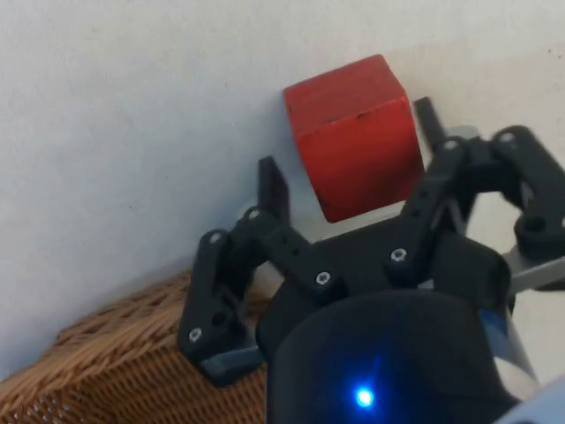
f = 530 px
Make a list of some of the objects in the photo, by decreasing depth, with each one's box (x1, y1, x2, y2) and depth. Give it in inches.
- brown wicker basket: [0, 273, 264, 424]; 13.3 in
- red cube: [284, 56, 423, 223]; 8.6 in

